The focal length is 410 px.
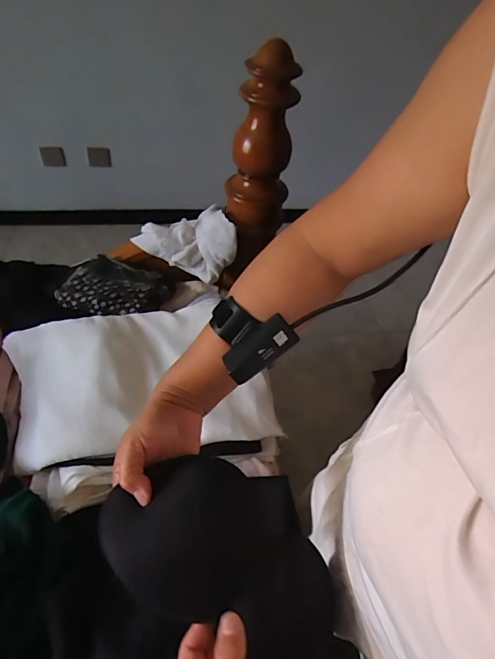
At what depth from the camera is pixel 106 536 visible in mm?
350

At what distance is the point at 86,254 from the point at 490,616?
6.856ft

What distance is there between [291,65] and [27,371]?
644mm

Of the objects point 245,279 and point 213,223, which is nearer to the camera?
point 245,279

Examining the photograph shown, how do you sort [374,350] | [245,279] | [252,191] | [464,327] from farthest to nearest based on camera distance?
[374,350] → [252,191] → [245,279] → [464,327]

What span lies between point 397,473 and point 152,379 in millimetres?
432

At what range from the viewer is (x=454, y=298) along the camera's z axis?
241 millimetres

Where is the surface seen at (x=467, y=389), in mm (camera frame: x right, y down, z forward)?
(119, 32, 227)

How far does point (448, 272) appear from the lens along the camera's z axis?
0.809ft

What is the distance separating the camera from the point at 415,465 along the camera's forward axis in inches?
10.86

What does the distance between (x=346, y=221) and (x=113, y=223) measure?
1911mm

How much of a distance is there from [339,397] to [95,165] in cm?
148.4

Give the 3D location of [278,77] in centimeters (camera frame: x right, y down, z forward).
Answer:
(4.8, -39.6, 64.4)

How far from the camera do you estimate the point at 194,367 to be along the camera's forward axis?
0.416 m

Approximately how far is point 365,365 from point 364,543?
1.417 metres

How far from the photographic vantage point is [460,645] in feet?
0.745

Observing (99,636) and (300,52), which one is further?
(300,52)

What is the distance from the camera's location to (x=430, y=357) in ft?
0.827

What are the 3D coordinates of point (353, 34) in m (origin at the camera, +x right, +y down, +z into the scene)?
(0.164, -0.460, 0.643)

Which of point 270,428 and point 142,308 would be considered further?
point 142,308

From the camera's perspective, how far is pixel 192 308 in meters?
0.718

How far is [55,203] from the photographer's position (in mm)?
1993

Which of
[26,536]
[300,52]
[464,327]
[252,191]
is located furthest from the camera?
[252,191]
